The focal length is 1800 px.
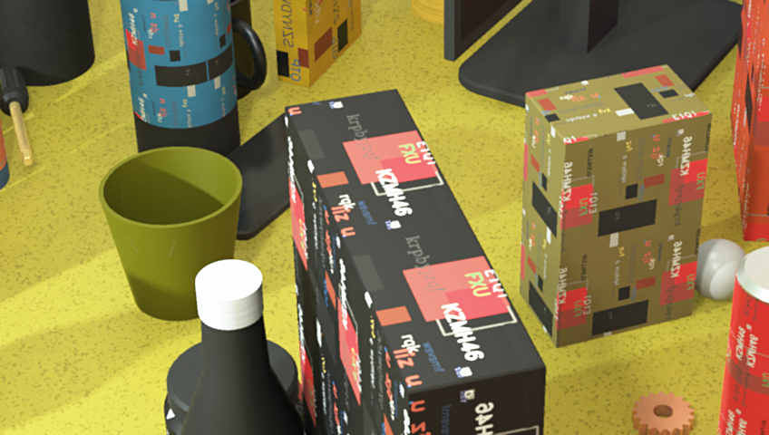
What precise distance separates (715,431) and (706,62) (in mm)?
415

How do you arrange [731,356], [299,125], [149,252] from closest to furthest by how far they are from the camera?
[299,125]
[731,356]
[149,252]

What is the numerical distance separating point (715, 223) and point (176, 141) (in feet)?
1.26

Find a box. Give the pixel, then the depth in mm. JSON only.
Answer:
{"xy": [612, 203], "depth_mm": 1081}

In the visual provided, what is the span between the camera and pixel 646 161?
3.516 ft

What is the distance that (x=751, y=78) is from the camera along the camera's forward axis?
1215 mm

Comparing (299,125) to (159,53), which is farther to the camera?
(159,53)

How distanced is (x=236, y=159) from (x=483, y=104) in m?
0.20

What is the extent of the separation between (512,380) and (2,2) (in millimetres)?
813

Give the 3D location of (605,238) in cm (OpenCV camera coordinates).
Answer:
(13.4, 1.3, 109.5)

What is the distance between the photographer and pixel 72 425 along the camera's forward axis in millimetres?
1084

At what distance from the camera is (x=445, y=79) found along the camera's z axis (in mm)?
1402

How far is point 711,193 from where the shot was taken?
4.164 ft

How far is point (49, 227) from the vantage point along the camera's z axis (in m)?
1.25

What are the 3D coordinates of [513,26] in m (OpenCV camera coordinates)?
(0.104, -0.153, 1.447)

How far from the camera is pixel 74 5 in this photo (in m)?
1.39

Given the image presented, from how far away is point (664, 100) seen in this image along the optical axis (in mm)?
1079

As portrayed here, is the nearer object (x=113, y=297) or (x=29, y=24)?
(x=113, y=297)

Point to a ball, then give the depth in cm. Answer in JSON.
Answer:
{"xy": [717, 268], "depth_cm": 114.5}
